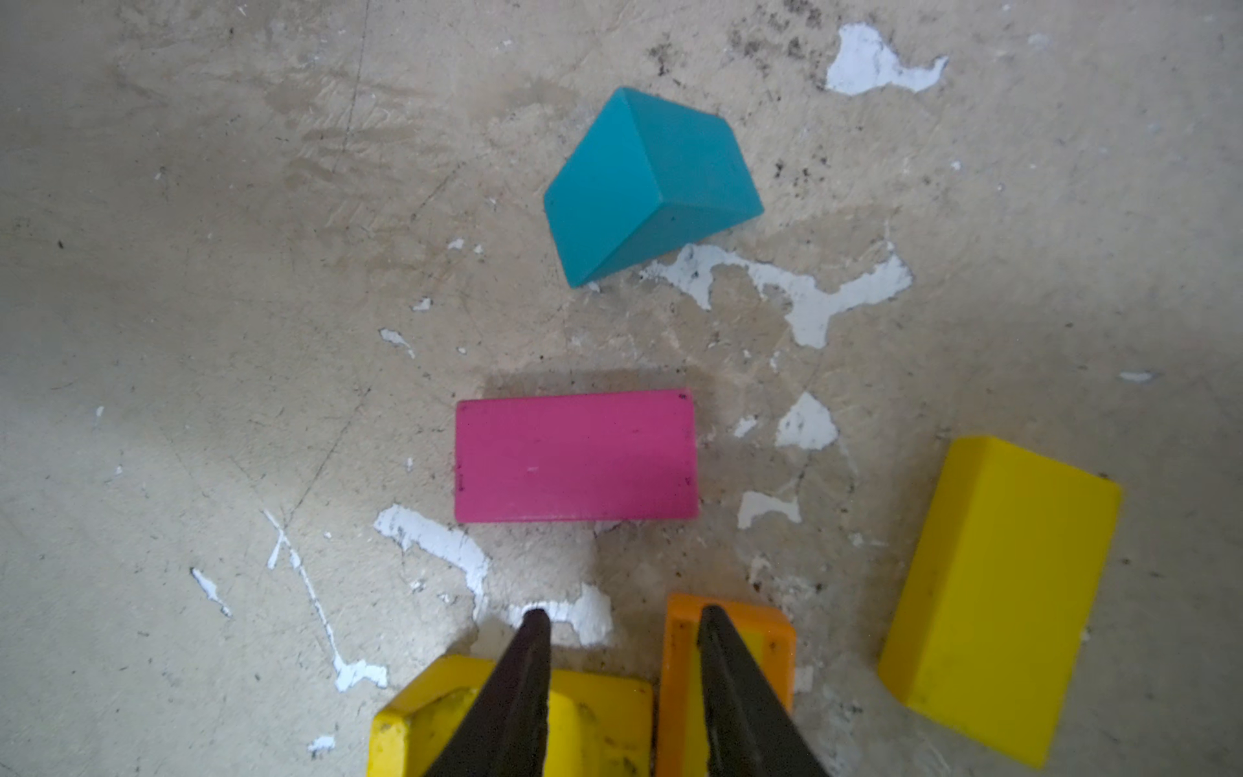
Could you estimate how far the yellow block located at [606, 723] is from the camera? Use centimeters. About 9 centimeters from the camera.
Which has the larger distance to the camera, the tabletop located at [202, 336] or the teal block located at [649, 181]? That's the tabletop.
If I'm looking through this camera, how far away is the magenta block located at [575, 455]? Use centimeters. Depth: 11 centimeters.
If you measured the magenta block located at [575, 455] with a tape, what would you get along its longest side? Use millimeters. Best guess, 60 millimeters.
